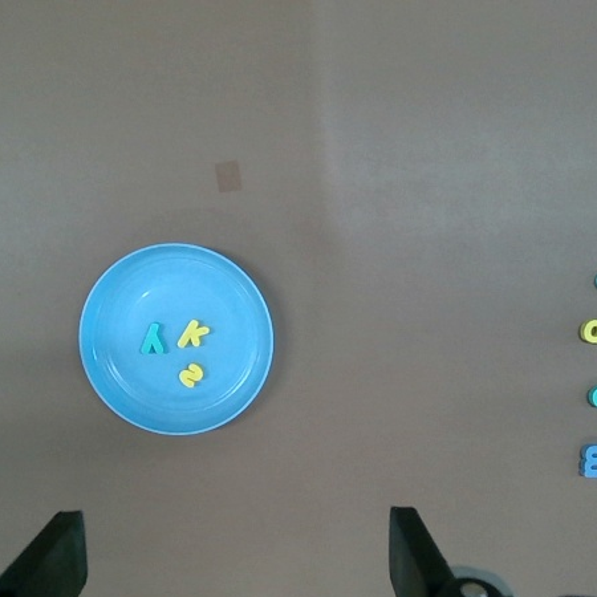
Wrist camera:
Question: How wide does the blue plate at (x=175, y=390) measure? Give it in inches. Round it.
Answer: Somewhere near 8 in.

